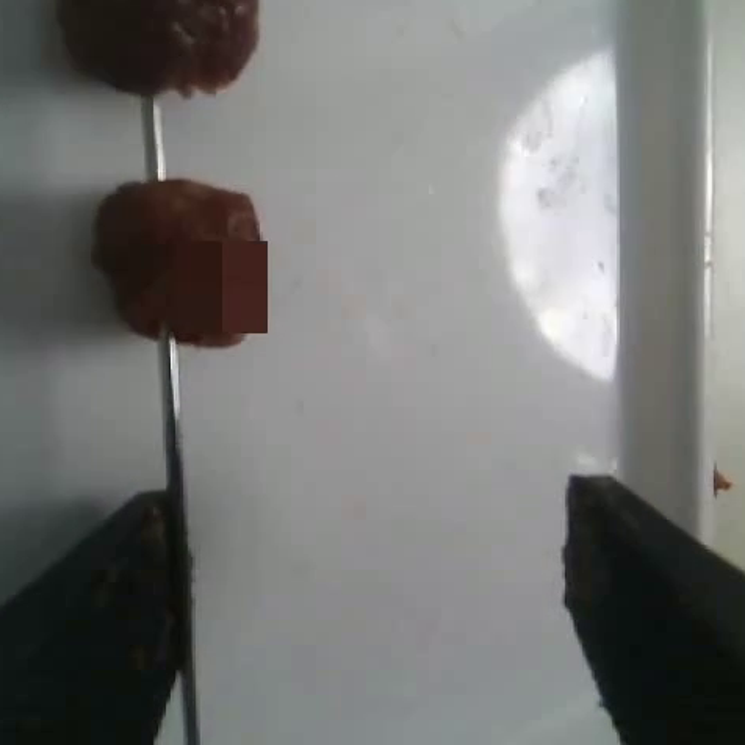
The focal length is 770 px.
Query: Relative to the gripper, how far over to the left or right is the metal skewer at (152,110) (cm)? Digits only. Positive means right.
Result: -3.4
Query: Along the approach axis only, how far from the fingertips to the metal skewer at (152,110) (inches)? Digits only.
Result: 0.9
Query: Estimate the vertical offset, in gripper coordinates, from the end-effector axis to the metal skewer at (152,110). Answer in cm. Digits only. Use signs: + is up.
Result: 6.2
